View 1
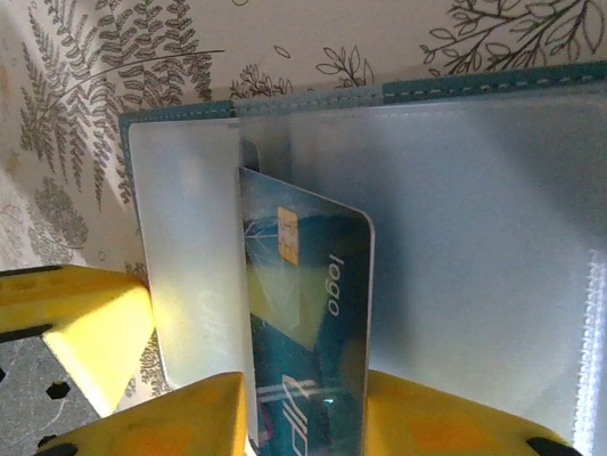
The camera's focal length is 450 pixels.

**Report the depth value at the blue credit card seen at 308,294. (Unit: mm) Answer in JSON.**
{"estimate_mm": 89}

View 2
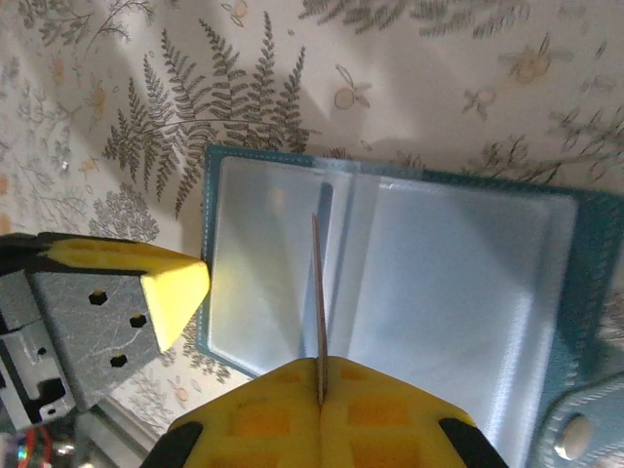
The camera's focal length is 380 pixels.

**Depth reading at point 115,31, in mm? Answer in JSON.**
{"estimate_mm": 229}

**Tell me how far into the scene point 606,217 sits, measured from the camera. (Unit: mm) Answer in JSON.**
{"estimate_mm": 101}

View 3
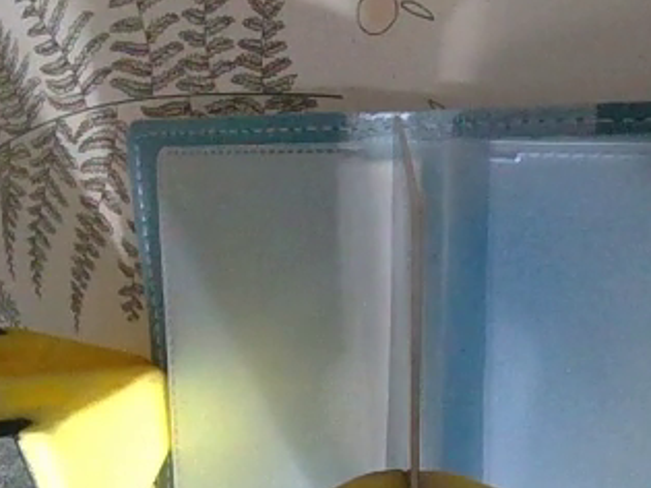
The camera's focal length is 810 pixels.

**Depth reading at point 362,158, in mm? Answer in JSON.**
{"estimate_mm": 135}

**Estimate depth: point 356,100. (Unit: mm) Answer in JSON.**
{"estimate_mm": 140}

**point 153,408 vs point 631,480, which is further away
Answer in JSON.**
{"estimate": "point 153,408"}

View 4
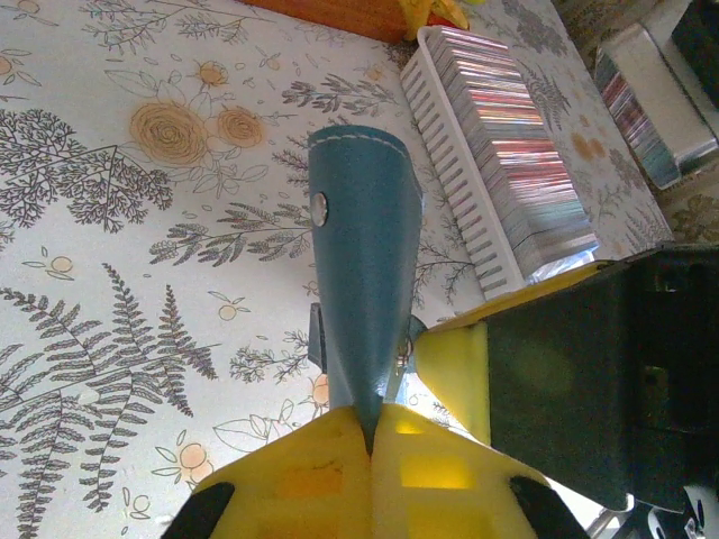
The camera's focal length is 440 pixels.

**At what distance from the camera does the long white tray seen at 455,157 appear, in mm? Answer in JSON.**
{"estimate_mm": 324}

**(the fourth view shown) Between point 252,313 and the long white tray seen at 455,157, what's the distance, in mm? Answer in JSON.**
{"estimate_mm": 191}

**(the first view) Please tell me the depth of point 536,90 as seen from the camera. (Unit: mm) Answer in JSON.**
{"estimate_mm": 71}

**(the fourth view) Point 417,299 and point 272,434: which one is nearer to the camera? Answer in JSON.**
{"estimate": "point 272,434"}

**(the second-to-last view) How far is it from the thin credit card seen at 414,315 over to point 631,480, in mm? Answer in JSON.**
{"estimate_mm": 40}

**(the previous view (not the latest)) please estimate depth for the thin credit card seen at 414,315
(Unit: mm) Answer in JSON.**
{"estimate_mm": 129}

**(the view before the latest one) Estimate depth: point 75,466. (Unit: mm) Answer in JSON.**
{"estimate_mm": 148}

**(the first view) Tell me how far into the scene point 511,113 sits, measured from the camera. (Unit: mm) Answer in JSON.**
{"estimate_mm": 71}

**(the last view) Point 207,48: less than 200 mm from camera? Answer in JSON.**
{"estimate": false}

